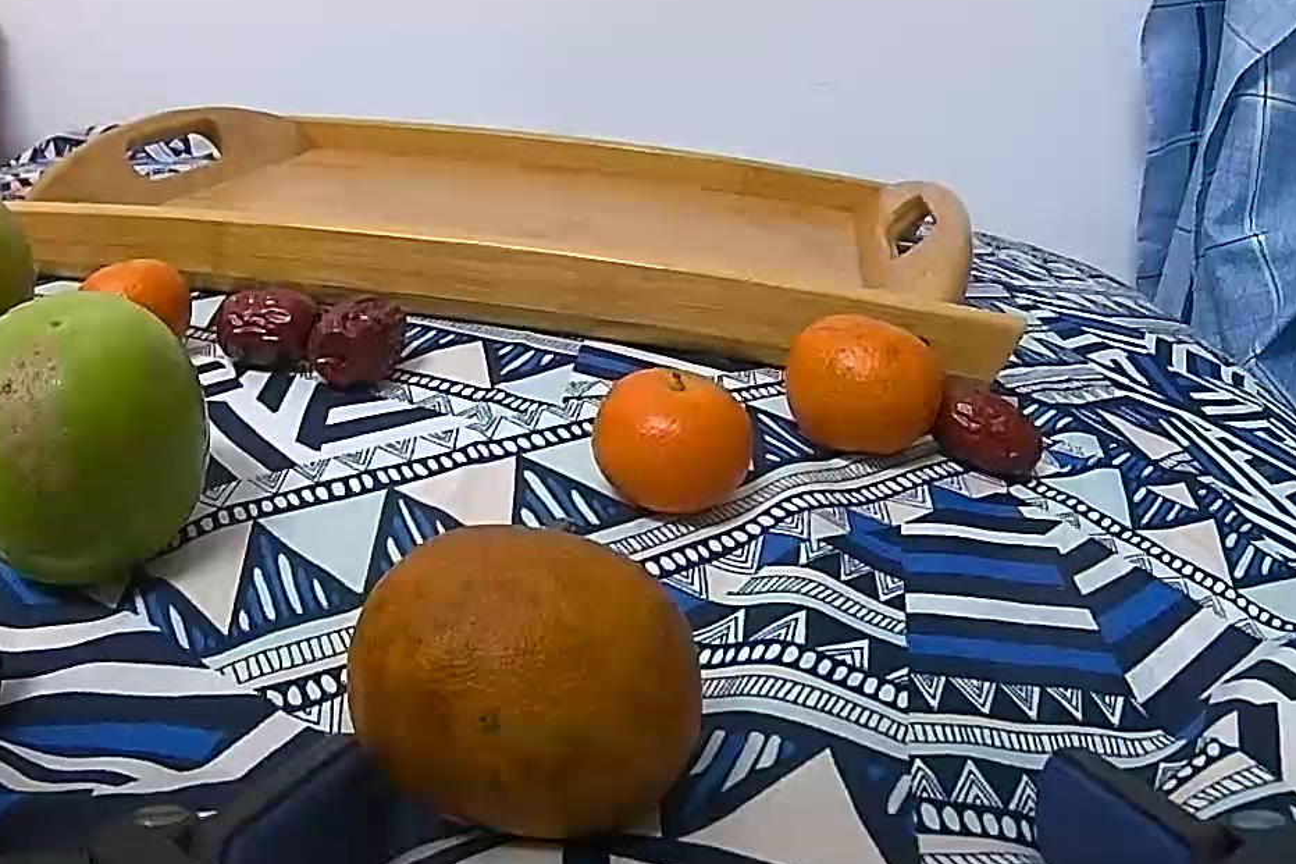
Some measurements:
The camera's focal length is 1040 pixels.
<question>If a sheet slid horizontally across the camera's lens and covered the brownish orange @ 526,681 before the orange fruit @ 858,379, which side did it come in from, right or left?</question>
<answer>left</answer>
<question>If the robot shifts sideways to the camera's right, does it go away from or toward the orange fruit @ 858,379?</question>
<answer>toward</answer>
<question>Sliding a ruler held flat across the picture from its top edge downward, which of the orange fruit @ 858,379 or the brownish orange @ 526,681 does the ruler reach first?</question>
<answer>the orange fruit</answer>
